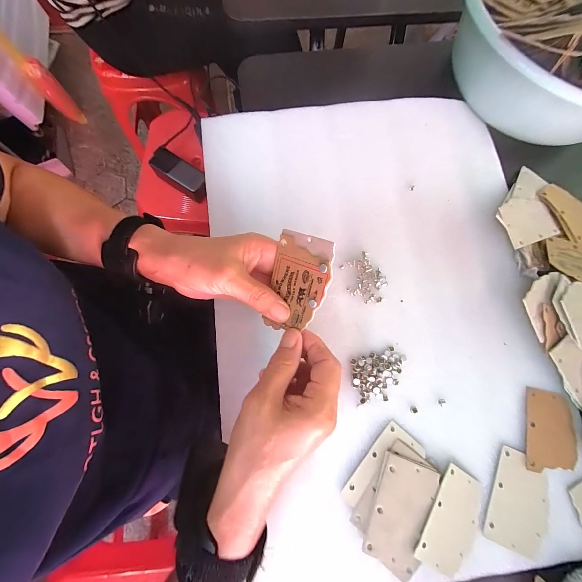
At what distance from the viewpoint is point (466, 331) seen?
29.0 centimetres

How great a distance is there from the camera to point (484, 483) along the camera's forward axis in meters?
0.255

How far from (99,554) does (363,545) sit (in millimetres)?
571

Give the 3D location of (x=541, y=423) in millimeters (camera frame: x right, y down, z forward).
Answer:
(259, 136, 268)

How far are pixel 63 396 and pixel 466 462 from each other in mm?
354

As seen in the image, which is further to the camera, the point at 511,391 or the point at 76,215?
the point at 511,391

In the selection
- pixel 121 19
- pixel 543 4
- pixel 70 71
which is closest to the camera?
pixel 543 4

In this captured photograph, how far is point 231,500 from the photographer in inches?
6.75

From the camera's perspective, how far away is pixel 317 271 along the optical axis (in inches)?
8.23

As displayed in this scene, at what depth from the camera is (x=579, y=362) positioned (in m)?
0.271

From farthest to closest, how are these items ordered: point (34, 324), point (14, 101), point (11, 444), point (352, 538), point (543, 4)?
point (14, 101)
point (543, 4)
point (352, 538)
point (34, 324)
point (11, 444)

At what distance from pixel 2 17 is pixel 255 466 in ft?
7.073

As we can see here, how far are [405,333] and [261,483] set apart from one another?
0.200m

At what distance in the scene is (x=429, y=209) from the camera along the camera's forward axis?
313 mm

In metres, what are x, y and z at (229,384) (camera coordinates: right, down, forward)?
(-0.066, 0.099, 0.276)

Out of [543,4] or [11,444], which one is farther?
[543,4]

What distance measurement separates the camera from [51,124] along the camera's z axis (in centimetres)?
116.8

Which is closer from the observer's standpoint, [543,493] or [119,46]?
[543,493]

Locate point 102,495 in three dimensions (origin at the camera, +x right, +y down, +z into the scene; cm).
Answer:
(-18.3, 19.8, 25.2)

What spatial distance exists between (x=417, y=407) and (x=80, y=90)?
6.165ft

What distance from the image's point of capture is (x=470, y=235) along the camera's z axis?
0.310m

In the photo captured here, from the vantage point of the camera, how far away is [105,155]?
1190 mm

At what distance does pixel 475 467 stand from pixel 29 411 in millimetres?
372
